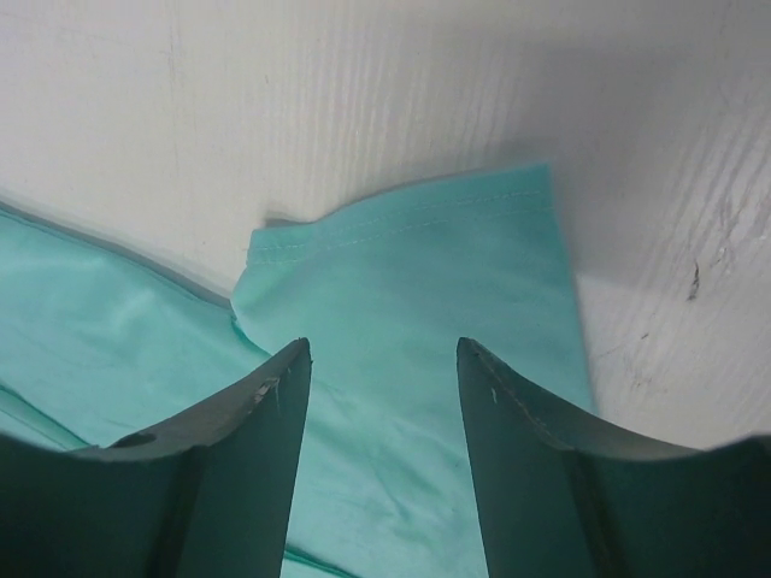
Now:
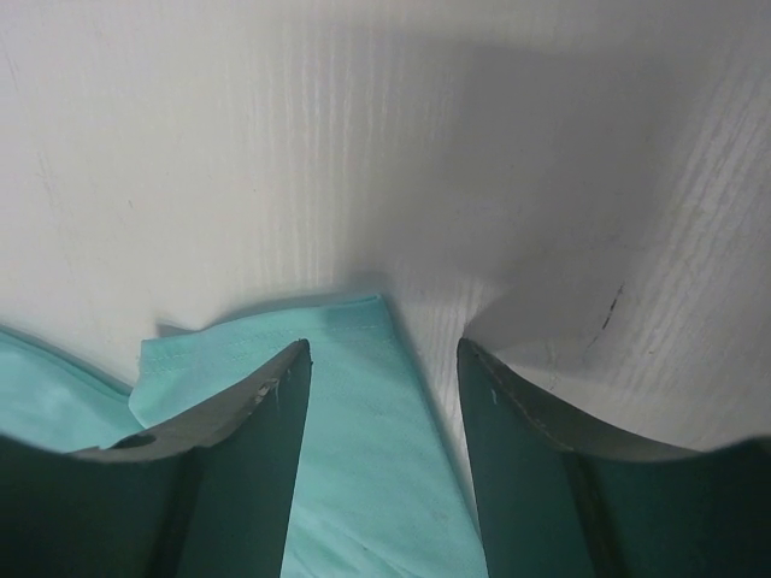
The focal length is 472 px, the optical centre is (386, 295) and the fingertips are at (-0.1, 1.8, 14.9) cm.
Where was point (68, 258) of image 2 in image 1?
[177, 147]
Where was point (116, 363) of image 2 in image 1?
[209, 265]
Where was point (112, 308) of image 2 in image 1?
[218, 202]
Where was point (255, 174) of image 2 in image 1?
[424, 34]
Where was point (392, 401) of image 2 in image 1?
[532, 286]
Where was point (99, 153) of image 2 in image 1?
[242, 22]
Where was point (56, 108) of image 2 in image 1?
out of view
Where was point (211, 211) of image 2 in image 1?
[361, 80]
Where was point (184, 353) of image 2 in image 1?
[297, 244]
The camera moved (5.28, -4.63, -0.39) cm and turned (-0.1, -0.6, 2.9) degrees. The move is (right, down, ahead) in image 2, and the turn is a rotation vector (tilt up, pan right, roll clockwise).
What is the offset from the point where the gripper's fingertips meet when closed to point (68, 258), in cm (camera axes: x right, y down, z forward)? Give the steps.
Same point in image 1: (177, 147)
Lens distortion: small
Without the rotation = (177, 147) rotated by (0.1, 0.6, -2.9) degrees = (176, 157)
Parallax in x = 176 − 68 = 108 px
Pixels from centre = 176 − 386 = -210 px
Depth = (focal length × move right − pixels from centre × move ahead) ÷ parallax = (472 × 5.28 − (-210) × (-0.39)) ÷ 108 = (2492.16 − 81.9) ÷ 108 = 2410.26 ÷ 108 = 22.3 cm
Right of the camera ≈ -15.3 cm
Down from the camera ≈ -1.8 cm
From the fingertips = (right, down, depth) − fingertips = (-15.3, -1.8, 22.3) − (-0.1, 1.8, 14.9) = (-15.2, -3.6, 7.4) cm
Between the fingers? no
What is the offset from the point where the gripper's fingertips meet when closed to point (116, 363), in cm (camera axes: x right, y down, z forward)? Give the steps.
Same point in image 1: (209, 265)
Lens distortion: small
Without the rotation = (209, 265) rotated by (0.1, 0.6, -2.9) degrees = (213, 273)
Parallax in x = 213 − 116 = 97 px
Pixels from centre = 213 − 386 = -173 px
Depth = (focal length × move right − pixels from centre × move ahead) ÷ parallax = (472 × 5.28 − (-173) × (-0.39)) ÷ 97 = (2492.16 − 67.47) ÷ 97 = 2424.69 ÷ 97 = 25.0 cm
Right of the camera ≈ -14.6 cm
Down from the camera ≈ 3.6 cm
From the fingertips = (right, down, depth) − fingertips = (-14.6, 3.6, 25.0) − (-0.1, 1.8, 14.9) = (-14.5, 1.8, 10.1) cm
Between the fingers? no
